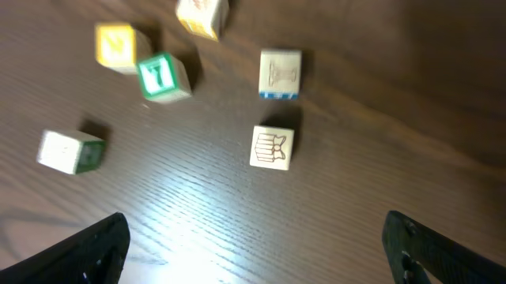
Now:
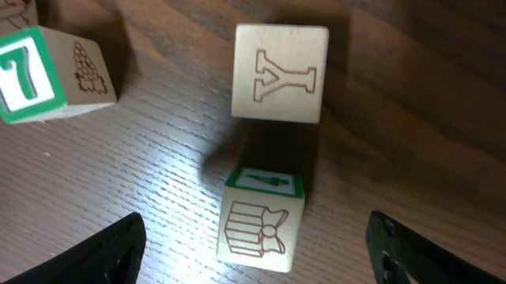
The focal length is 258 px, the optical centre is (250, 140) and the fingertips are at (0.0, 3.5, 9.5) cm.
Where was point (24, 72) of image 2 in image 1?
[159, 74]
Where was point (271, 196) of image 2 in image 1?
[277, 129]
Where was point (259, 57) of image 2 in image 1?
[271, 65]
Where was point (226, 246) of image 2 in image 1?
[255, 157]
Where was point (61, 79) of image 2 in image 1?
[176, 78]
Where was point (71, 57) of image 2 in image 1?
[177, 69]
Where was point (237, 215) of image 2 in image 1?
[261, 140]
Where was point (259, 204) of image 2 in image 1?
[272, 134]
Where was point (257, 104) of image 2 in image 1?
[270, 87]
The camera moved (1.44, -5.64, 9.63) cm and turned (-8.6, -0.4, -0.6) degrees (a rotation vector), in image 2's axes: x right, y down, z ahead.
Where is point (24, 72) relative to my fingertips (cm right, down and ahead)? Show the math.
Match in image 1: (159, 74)
Lens distortion: small
Without the rotation = (159, 74) rotated by (8.6, 0.4, 0.6) degrees = (157, 30)
Disparity in x = 157 − 24 = 133 px
Pixels from centre = 157 − 250 = -93 px
Depth = (focal length × move right − pixels from centre × move ahead) / disparity = (258 × 1.44 − (-93) × 9.63) / 133 = (371.52 − (-895.59)) / 133 = 1267.11 / 133 = 9.5 cm
Right of the camera ≈ -8.5 cm
Down from the camera ≈ -2.6 cm
Offset = (right, down, depth) − fingertips = (-8.5, -2.6, 9.5) − (0.0, 3.5, 9.5) = (-8.5, -6.1, 0.0) cm
Would closing now pinch that exact spot? no
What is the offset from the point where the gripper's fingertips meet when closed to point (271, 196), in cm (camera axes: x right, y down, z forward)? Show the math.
Match in image 1: (277, 129)
Lens distortion: small
Without the rotation = (277, 129) rotated by (8.6, 0.4, 0.6) degrees = (280, 90)
Disparity in y = 90 − 196 = -106 px
Pixels from centre = 90 − 140 = -50 px
Depth = (focal length × move down − pixels from centre × move ahead) / disparity = (258 × (-5.64) − (-50) × 9.63) / (-106) = (-1455.12 − (-481.5)) / (-106) = -973.62 / (-106) = 9.2 cm
Right of the camera = (x − centre x) × depth / focal length = (271 − 250) × 9.2 / 258 = 0.7 cm
Down from the camera = (y − centre y) × depth / focal length = (196 − 140) × 9.2 / 258 = 2.0 cm
Offset = (right, down, depth) − fingertips = (0.7, 2.0, 9.2) − (0.0, 3.5, 9.5) = (0.7, -1.5, -0.3) cm
Would closing now pinch that exact spot? maybe
